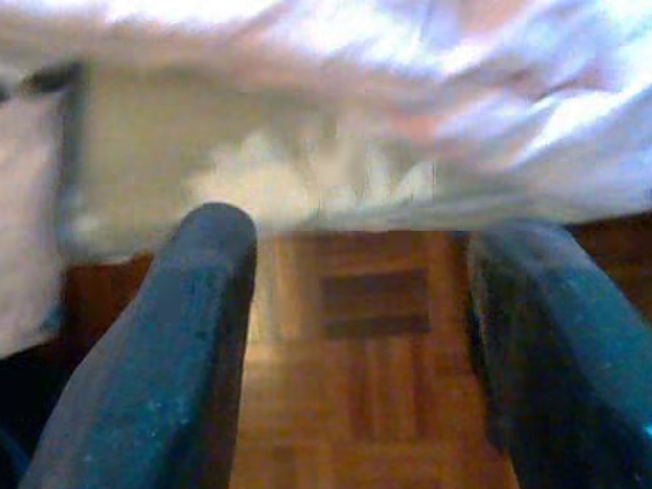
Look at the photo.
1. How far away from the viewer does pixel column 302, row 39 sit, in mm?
180 millimetres.
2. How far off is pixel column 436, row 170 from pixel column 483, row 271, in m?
0.136 metres.
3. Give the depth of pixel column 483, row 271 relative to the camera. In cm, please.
9.9 centimetres.
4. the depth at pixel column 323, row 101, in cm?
19.7 centimetres.
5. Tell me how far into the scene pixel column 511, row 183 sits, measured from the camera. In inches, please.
8.9 inches.
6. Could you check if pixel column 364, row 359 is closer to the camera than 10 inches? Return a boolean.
False
